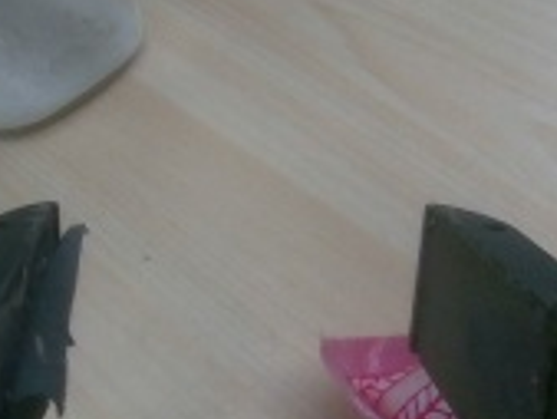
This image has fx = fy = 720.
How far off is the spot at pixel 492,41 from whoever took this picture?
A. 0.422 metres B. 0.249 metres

B.

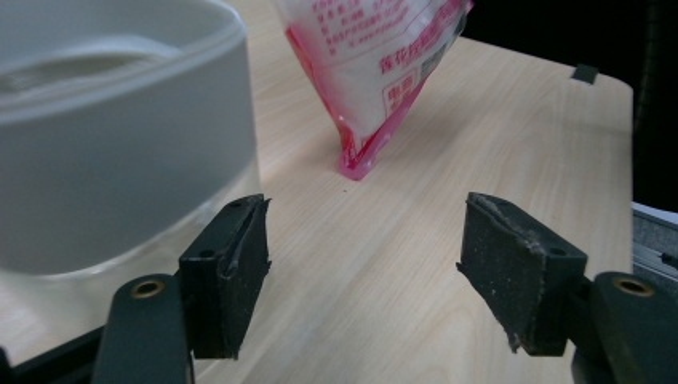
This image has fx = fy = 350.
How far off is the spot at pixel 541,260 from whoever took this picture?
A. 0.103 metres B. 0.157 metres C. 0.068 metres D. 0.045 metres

C.

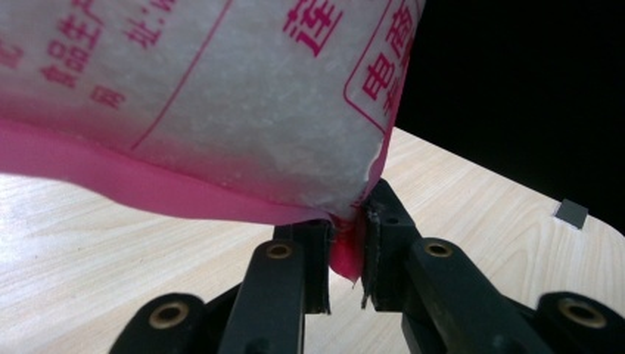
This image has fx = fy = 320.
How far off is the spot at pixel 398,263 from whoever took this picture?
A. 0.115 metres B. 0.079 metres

B.

